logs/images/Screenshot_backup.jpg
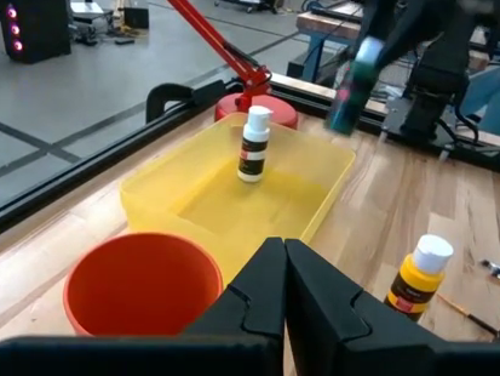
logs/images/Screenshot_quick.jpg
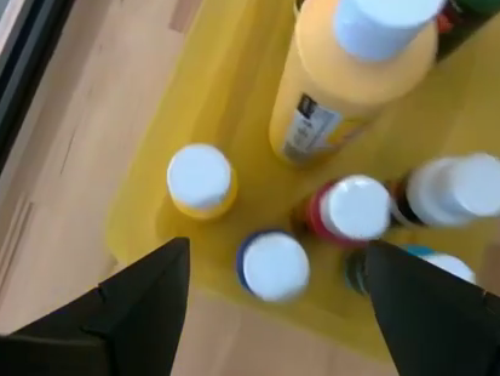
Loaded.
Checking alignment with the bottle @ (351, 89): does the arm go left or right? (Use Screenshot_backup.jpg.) right
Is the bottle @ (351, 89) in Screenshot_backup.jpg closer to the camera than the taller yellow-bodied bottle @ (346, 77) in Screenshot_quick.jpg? nope
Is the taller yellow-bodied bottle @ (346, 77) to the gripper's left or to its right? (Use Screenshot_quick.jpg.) right
